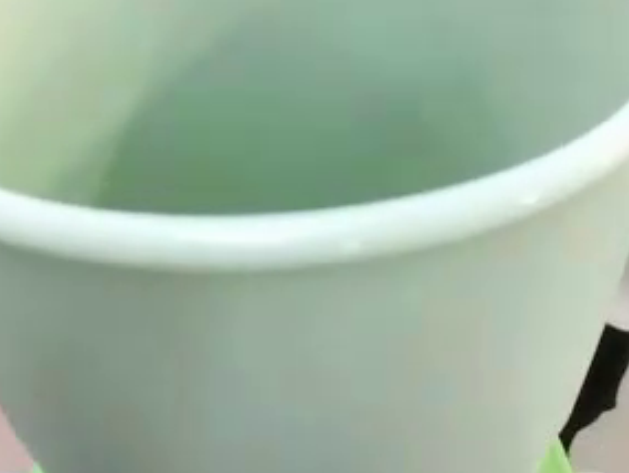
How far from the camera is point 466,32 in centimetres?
10.7

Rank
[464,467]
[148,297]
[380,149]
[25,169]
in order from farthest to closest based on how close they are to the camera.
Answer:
[380,149] > [25,169] > [464,467] > [148,297]

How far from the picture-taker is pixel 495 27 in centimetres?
10.3

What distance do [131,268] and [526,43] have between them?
68mm

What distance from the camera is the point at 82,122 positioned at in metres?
0.110

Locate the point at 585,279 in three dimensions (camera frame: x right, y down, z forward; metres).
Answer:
(0.023, 0.004, 0.066)

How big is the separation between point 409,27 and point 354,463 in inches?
2.65

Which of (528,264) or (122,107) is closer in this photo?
(528,264)

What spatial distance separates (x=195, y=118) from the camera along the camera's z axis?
4.78 inches

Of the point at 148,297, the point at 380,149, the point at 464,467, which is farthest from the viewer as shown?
the point at 380,149

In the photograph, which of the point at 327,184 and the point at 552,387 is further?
the point at 327,184

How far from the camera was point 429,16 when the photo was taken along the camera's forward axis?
4.31 inches

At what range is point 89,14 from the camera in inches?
4.10

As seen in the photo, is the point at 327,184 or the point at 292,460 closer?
the point at 292,460

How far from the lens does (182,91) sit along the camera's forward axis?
11.8cm

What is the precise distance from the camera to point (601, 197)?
59 millimetres

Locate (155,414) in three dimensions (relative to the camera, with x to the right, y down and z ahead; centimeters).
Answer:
(-1.3, 1.5, 6.3)

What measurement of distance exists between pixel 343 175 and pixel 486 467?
2.45 inches

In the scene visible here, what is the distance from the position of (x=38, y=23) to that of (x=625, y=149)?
0.247 ft

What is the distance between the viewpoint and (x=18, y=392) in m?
0.071

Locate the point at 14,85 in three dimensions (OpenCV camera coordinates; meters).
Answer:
(-0.039, -0.019, 0.097)

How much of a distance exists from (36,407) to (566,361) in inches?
2.00
